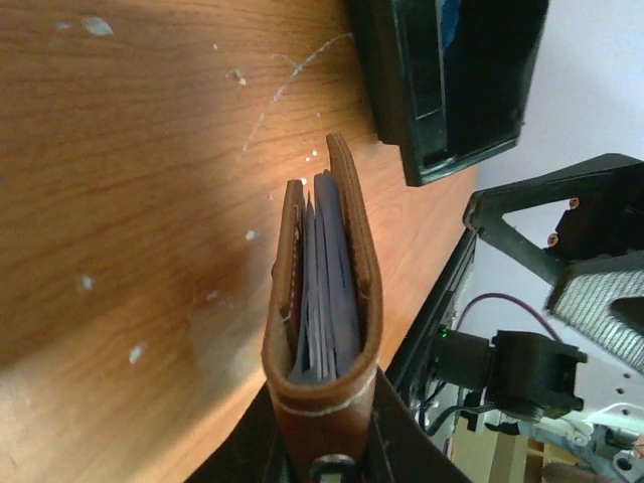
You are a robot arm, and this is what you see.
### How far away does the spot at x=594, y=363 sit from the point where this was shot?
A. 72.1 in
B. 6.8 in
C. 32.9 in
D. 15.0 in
D

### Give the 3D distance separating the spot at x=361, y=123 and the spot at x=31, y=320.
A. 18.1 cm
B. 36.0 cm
A

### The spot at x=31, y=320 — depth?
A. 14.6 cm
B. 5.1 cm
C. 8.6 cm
C

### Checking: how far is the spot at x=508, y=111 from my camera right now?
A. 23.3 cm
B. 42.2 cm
A

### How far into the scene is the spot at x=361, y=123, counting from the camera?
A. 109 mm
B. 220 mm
B

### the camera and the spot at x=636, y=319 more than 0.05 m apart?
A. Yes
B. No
A

